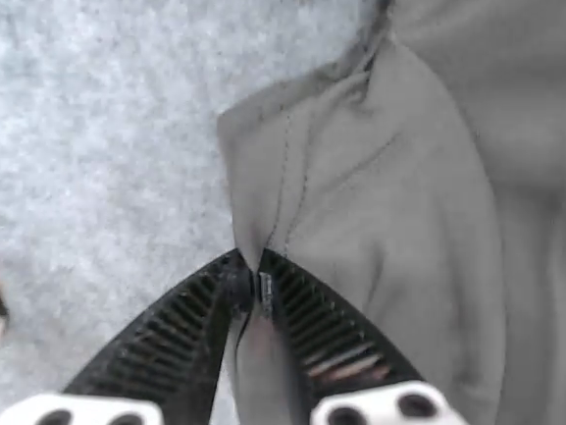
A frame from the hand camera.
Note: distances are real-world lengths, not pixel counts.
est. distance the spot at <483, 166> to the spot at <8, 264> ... 6.8 inches
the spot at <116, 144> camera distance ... 5.5 inches
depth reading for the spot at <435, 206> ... 5.0 inches
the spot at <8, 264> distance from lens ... 6.8 inches
